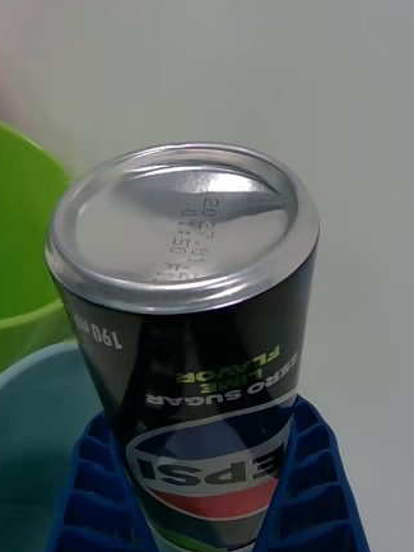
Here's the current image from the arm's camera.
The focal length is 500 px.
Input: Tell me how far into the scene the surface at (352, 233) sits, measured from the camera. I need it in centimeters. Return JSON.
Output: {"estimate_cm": 30.2}
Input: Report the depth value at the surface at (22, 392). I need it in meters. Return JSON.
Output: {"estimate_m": 0.234}
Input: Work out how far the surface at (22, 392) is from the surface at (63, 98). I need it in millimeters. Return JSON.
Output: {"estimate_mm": 260}
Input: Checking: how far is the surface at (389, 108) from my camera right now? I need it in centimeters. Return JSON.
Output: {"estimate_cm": 27.4}
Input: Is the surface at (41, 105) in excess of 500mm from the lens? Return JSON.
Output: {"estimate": false}
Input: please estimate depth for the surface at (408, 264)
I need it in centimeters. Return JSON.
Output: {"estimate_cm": 29.4}
